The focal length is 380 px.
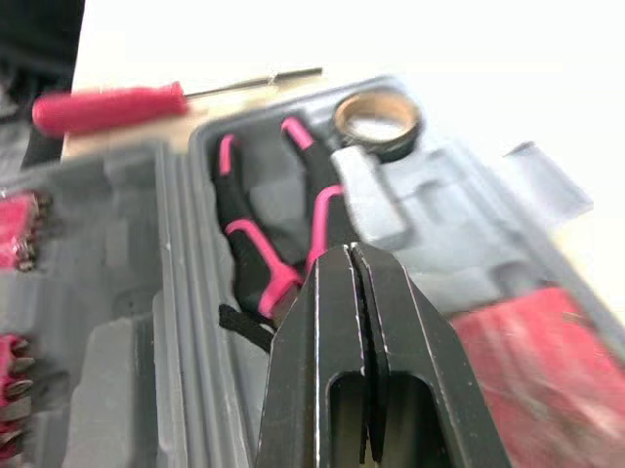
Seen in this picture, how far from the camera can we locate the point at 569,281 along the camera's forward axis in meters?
0.125

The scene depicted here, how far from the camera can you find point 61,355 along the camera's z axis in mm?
131

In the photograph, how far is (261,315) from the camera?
0.129 meters

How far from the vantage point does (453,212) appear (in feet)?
0.494

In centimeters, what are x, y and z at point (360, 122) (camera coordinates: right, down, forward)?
(2.3, -5.6, 19.0)

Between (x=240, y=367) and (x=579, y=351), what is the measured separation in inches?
3.85

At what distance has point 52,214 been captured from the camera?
173mm

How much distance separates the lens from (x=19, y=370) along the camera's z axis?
0.410 feet

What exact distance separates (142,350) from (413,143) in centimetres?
14.0

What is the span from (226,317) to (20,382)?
6.9 centimetres

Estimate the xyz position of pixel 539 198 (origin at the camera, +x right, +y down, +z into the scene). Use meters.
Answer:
(0.086, -0.014, 0.145)

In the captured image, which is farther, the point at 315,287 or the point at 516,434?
the point at 516,434

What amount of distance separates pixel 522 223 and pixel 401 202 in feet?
0.149

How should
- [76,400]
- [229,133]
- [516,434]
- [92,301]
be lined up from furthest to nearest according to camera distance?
[229,133]
[92,301]
[76,400]
[516,434]

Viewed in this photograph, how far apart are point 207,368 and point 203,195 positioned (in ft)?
0.240

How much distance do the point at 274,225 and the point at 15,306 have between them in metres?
0.098

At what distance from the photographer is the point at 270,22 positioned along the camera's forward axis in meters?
0.282

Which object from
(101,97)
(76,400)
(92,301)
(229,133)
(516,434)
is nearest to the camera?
(516,434)

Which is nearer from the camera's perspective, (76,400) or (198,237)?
(76,400)

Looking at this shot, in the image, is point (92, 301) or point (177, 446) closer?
point (177, 446)

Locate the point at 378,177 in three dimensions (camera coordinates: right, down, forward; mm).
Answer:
(27, -24, 164)

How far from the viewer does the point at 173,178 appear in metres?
0.166

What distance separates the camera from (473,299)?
4.86 inches
